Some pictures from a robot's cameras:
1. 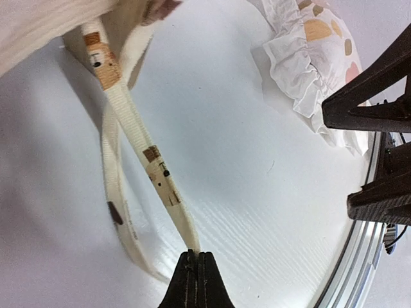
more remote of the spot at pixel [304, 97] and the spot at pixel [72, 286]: The spot at pixel [304, 97].
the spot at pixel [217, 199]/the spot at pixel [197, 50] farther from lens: The spot at pixel [197, 50].
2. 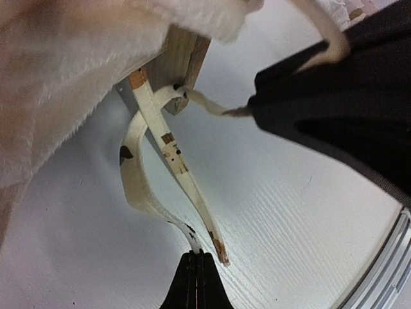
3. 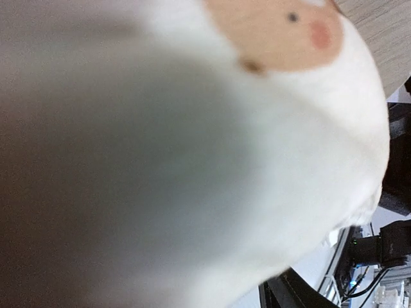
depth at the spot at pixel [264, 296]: 7.7 centimeters.
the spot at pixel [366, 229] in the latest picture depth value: 44.4 centimeters.
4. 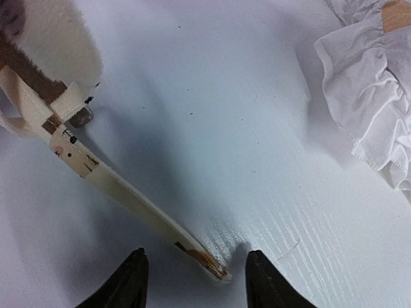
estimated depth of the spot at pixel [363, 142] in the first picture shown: 24.5 centimeters.
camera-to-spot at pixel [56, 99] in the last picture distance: 8.3 centimeters.
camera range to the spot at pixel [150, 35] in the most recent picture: 14.3 centimeters.
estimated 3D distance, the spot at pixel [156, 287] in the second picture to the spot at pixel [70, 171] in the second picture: 11.2 centimeters.
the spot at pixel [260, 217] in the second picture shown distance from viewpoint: 17.2 centimeters.
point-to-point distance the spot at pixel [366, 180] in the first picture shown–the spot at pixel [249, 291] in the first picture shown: 26.3 centimeters.
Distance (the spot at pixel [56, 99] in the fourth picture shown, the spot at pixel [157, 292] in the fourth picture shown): 10.5 centimeters.
